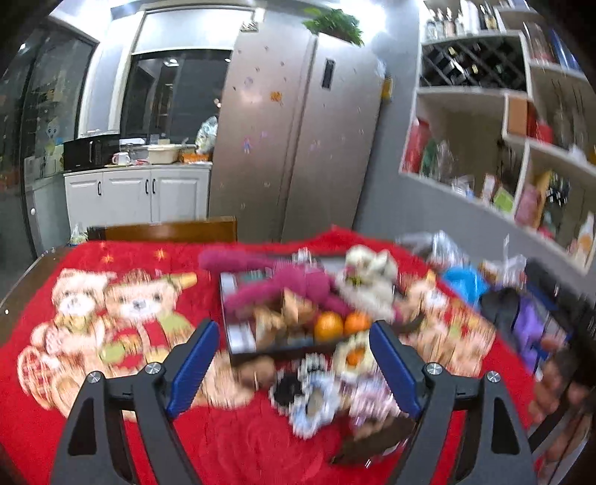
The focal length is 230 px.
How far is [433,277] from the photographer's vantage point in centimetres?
49.8

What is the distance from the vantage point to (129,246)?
412 mm

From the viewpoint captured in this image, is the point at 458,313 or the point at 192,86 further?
the point at 192,86

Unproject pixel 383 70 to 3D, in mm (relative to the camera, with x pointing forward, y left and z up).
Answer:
(967, -552, 1142)

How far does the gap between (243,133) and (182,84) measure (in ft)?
3.880

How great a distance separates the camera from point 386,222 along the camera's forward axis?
1220 mm

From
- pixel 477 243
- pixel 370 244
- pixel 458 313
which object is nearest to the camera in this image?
pixel 458 313

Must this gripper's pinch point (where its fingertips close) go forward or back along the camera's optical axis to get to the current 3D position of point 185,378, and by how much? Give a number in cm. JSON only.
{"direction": "back", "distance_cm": 6.1}

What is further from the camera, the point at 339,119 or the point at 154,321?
the point at 339,119

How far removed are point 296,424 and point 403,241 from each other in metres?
0.740

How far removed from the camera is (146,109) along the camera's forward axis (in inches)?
55.44

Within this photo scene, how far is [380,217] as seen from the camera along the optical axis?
126.6 centimetres

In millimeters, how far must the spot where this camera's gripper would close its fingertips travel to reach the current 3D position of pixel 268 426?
146

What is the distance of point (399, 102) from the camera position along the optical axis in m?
1.005

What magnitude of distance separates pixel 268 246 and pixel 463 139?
1.083 m

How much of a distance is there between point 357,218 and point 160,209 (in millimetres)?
1411

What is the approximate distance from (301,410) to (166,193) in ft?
5.422

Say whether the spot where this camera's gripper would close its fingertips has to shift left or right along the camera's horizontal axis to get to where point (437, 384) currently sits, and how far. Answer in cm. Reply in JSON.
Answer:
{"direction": "right", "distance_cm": 5.1}

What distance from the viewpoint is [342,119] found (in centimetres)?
109.8

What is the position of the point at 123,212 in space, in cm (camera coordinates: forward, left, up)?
(136.7, 129.7, 34.1)

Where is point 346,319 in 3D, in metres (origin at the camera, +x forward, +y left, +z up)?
(0.314, -0.076, -0.089)

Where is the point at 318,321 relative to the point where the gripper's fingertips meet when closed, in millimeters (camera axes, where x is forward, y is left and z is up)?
(154, -32, -48)

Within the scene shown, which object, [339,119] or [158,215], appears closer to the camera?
[339,119]

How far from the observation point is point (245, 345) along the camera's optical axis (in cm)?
27.1

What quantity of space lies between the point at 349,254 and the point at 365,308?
14.6 centimetres

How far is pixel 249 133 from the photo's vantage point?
1038 millimetres

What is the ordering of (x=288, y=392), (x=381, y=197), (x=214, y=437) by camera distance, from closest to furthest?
(x=214, y=437) < (x=288, y=392) < (x=381, y=197)
